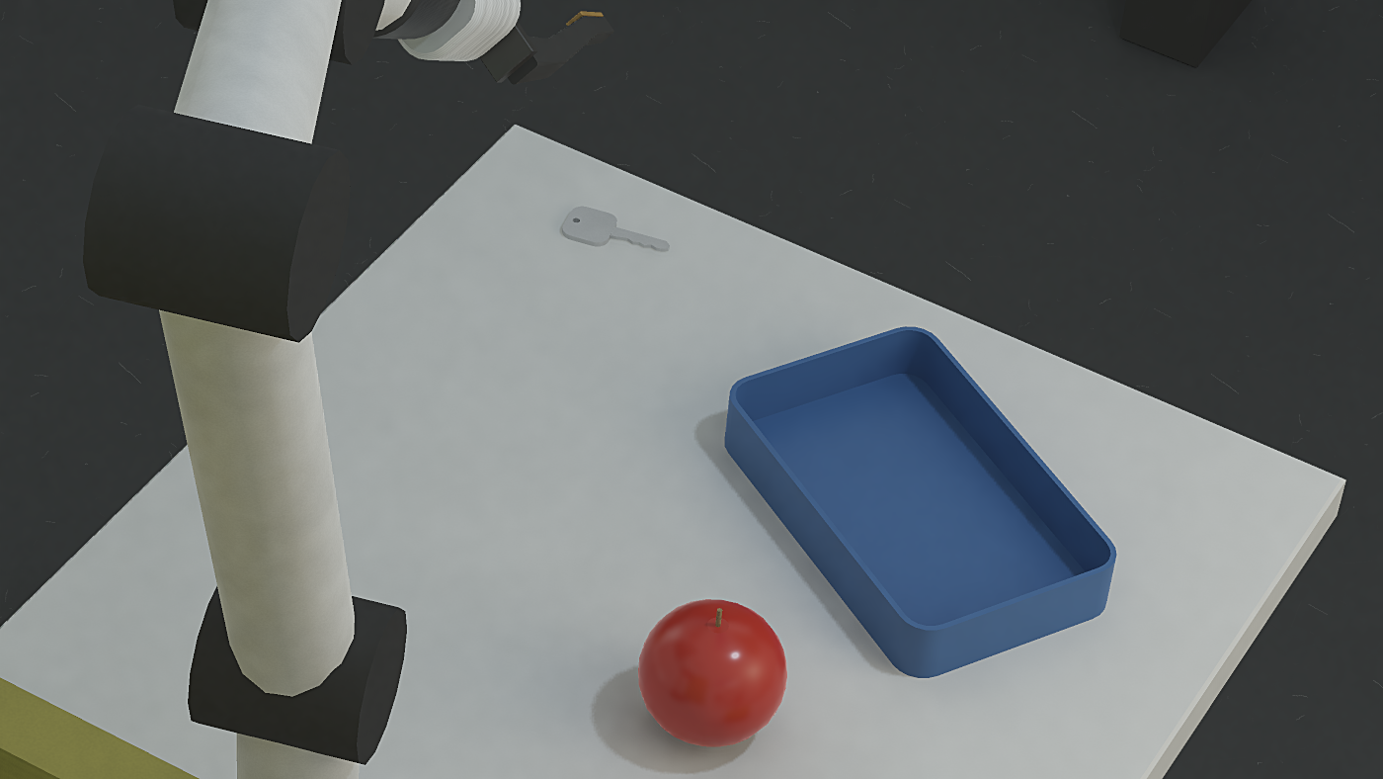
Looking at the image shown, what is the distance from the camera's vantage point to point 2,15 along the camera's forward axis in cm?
319.3

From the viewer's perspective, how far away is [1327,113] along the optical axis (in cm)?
322.9

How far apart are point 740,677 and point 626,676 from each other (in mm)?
89

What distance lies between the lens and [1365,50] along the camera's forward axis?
329.6 centimetres

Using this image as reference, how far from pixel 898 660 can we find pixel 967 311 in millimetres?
1149

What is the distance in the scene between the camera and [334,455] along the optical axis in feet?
6.455

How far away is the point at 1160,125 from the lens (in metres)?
3.200

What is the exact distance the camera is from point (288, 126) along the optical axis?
1.361m

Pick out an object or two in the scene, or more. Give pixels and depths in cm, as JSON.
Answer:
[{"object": "key", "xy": [604, 229], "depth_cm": 210.8}]

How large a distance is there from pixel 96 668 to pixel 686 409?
347 mm

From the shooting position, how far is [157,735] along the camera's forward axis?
5.972 ft

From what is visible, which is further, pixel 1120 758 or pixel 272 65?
pixel 1120 758

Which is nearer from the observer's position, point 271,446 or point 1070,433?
point 271,446

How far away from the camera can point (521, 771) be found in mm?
1820

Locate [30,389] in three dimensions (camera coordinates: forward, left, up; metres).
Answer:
(2.868, 0.489, 0.000)

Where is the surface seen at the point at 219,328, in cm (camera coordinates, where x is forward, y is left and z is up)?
(132.6, 16.1, 2.1)

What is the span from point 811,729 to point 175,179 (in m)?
0.653

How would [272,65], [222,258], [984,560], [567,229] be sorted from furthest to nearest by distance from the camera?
[567,229]
[984,560]
[272,65]
[222,258]
